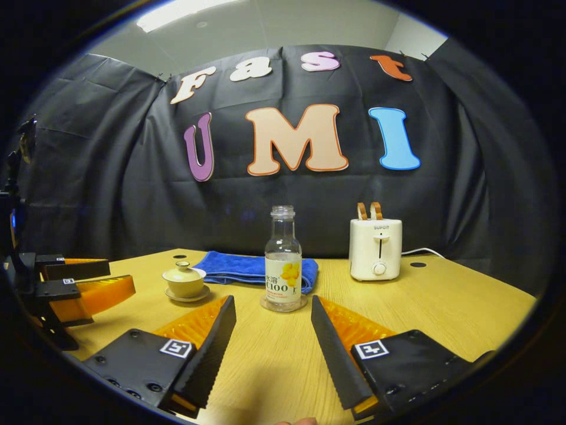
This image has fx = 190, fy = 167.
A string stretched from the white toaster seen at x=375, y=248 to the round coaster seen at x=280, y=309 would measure two hundred sixty-seven millimetres.
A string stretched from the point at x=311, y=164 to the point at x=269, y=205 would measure two hundred thirty millimetres.
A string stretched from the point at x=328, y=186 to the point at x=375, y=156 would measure two hundred twenty-three millimetres.
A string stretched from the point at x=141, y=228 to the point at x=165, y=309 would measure six hundred thirty-seven millimetres.
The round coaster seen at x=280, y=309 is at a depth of two hundred eighty-three millimetres.
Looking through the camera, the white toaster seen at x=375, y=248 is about three hundred ninety-six millimetres away.
